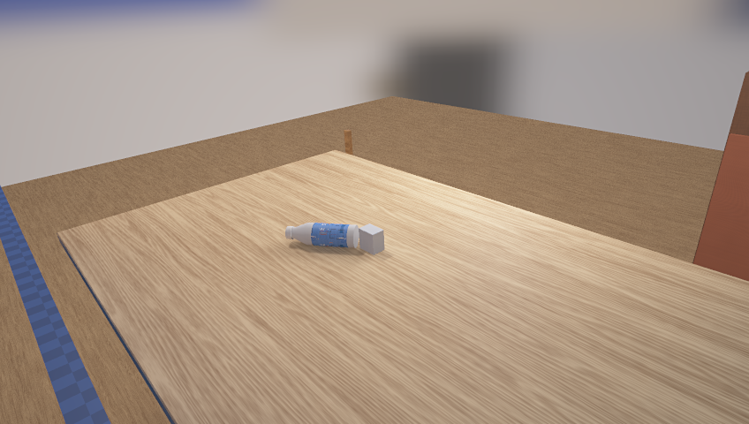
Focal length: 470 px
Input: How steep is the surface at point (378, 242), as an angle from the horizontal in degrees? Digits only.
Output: 90
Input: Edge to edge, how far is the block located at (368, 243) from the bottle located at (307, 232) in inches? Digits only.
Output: 0.3
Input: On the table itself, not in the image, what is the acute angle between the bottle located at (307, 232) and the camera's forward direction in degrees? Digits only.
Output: 77
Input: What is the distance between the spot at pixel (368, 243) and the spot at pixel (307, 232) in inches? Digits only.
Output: 5.5
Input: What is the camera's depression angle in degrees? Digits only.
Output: 25
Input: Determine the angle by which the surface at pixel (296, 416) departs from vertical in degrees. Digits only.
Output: 90
